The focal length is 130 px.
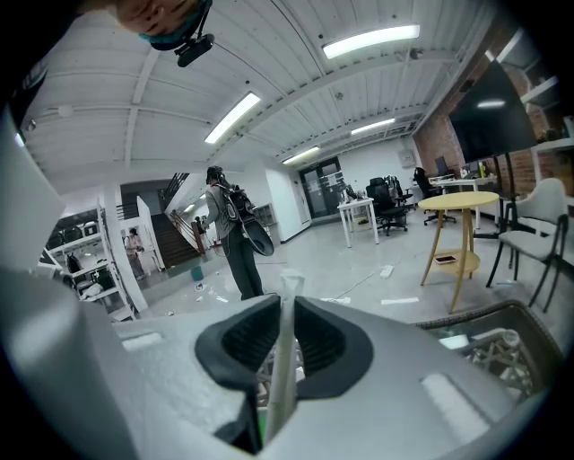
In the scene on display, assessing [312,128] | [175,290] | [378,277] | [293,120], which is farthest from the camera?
[312,128]

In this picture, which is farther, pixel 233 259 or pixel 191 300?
pixel 191 300

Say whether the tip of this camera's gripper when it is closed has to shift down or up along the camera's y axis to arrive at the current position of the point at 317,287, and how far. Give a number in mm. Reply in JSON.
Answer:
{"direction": "down", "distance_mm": 596}

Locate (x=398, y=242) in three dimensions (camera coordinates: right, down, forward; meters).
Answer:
(1.765, 0.192, 1.800)

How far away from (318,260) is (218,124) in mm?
2660

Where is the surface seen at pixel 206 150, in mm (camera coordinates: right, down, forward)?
(-1948, -1910, 2685)

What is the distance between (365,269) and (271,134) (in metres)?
3.481

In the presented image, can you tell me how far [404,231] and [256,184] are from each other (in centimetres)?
402.1

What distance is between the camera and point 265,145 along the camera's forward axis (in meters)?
3.386

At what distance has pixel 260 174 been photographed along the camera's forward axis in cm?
393.3

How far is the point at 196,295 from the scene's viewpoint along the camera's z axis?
6.317ft

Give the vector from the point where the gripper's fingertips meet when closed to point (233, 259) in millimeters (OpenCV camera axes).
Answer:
(-573, 258, 1263)

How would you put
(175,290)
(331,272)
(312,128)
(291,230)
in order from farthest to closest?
(291,230) → (312,128) → (175,290) → (331,272)

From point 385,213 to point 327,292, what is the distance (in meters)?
1.965

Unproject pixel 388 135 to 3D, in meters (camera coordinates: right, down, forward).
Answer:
(3.352, -3.154, 3.319)

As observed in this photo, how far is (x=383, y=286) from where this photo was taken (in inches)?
42.08

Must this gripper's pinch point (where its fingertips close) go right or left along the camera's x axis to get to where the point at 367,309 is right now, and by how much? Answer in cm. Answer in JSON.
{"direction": "right", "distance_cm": 63.8}

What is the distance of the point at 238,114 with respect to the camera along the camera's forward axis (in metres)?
1.524

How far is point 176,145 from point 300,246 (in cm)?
360.7

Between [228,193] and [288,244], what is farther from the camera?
[288,244]

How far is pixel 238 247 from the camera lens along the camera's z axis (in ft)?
4.535

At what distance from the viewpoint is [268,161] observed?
4071 mm

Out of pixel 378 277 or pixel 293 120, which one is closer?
pixel 378 277

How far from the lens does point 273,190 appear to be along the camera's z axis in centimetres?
401.8

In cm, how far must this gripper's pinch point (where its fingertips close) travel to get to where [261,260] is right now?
309.4

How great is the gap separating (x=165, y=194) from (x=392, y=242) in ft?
27.513

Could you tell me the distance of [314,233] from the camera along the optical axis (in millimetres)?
4430
